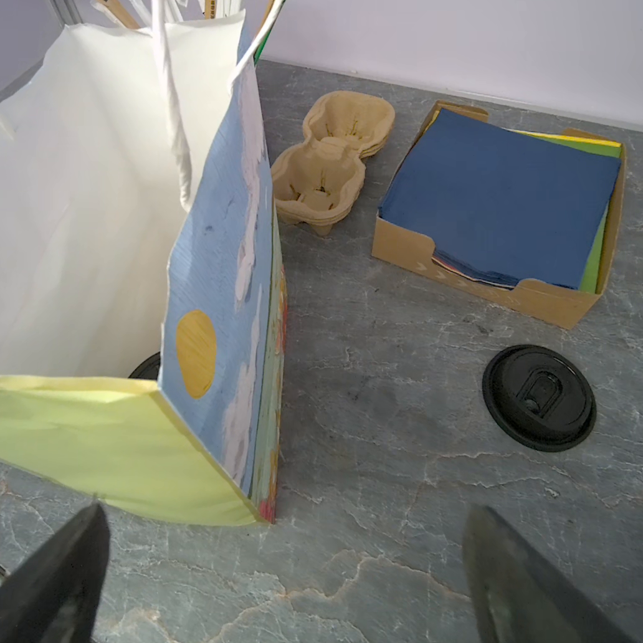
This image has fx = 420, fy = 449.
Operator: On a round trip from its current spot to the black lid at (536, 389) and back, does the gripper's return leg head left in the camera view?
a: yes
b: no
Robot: a
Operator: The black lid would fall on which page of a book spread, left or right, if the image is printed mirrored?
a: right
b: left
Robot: b
